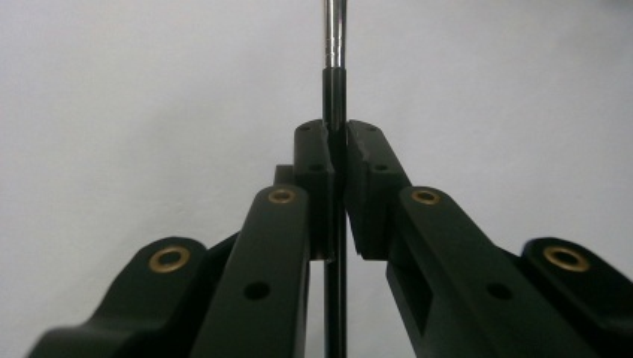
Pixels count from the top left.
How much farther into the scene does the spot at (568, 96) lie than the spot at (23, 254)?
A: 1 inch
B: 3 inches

B: 3 inches

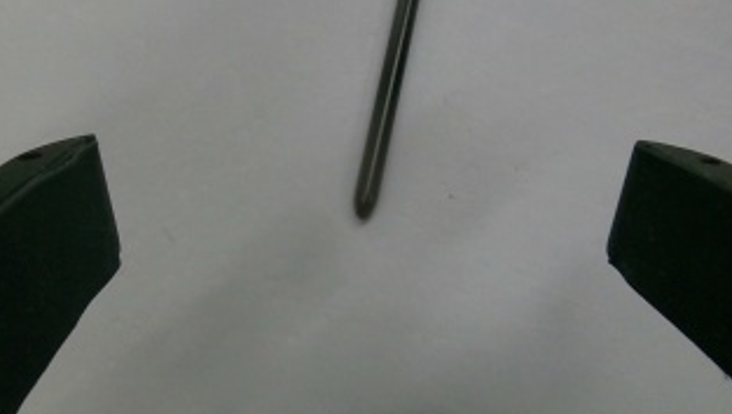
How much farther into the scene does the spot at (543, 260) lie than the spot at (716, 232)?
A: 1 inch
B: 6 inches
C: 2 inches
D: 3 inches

D: 3 inches

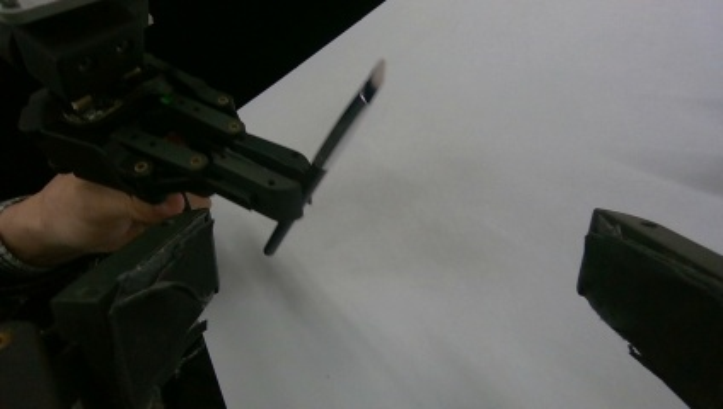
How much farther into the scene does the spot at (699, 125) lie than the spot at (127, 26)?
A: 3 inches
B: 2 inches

B: 2 inches

